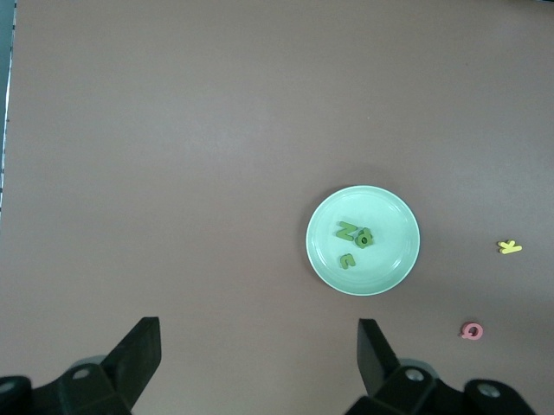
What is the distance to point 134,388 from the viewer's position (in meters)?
0.125

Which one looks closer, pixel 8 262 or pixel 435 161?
pixel 435 161

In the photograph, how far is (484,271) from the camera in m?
0.610

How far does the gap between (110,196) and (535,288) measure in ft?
2.690

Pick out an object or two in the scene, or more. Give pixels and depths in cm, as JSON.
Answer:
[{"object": "green plate", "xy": [394, 269], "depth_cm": 61.1}]

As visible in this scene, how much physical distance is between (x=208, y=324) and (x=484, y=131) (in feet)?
2.064

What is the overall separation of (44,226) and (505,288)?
0.903 meters

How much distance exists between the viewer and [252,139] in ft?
2.049

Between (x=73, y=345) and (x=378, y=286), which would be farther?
(x=73, y=345)

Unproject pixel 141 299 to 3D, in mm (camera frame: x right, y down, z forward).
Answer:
(-281, 180, 678)

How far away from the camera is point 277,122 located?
2.024ft

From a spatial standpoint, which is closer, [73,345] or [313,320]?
[313,320]

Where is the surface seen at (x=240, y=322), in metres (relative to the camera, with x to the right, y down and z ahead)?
(-0.078, 0.220, 0.663)

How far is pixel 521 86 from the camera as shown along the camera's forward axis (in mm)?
573

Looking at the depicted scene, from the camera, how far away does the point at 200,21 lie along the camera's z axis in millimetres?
611

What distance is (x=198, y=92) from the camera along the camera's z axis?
0.624 m

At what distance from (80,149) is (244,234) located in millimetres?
367

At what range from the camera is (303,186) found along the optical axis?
625mm
